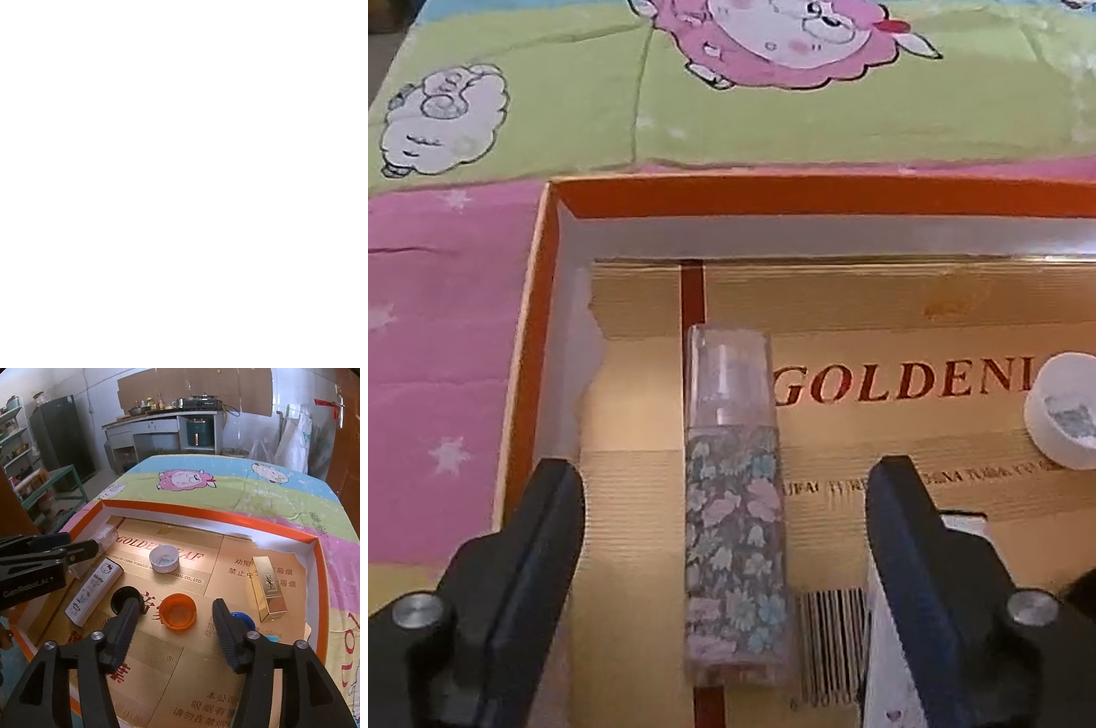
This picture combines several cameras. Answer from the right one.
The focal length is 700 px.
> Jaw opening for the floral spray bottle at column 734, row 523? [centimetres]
1.9
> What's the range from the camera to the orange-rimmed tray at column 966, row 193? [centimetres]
18.6
